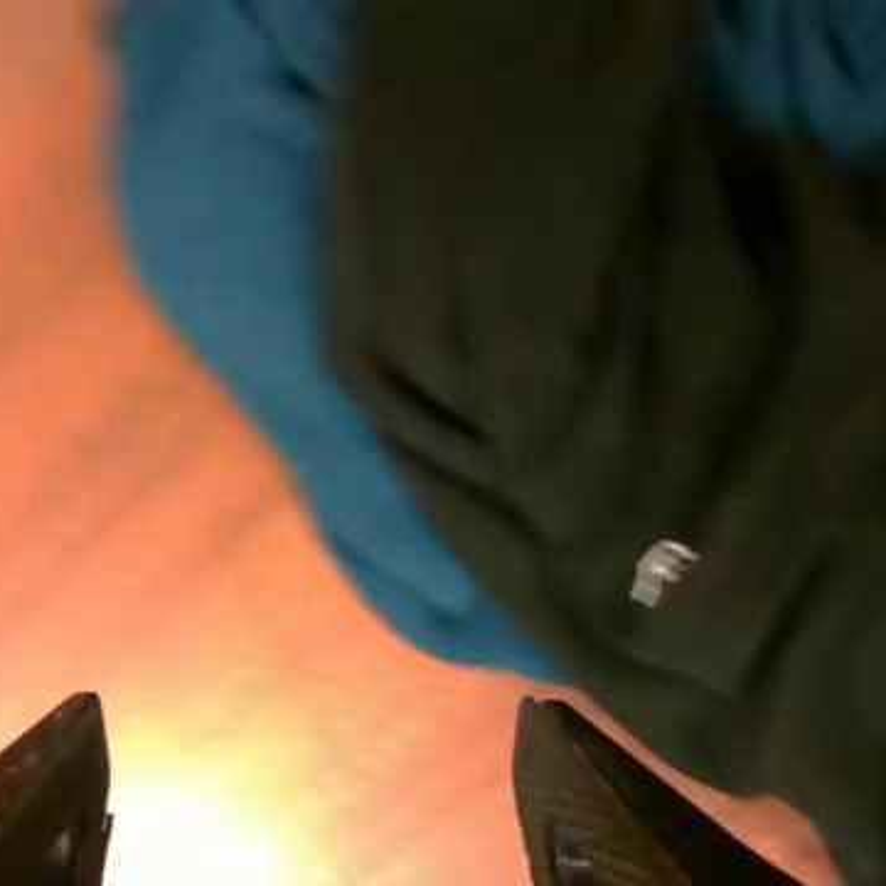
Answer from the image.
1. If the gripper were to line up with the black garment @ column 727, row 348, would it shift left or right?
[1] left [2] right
2
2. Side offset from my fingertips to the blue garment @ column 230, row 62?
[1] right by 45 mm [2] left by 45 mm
2
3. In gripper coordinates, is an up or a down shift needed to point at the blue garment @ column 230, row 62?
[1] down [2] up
2
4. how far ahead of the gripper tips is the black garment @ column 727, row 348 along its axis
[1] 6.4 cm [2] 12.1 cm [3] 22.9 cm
2
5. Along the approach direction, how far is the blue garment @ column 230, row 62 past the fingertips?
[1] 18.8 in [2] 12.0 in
2
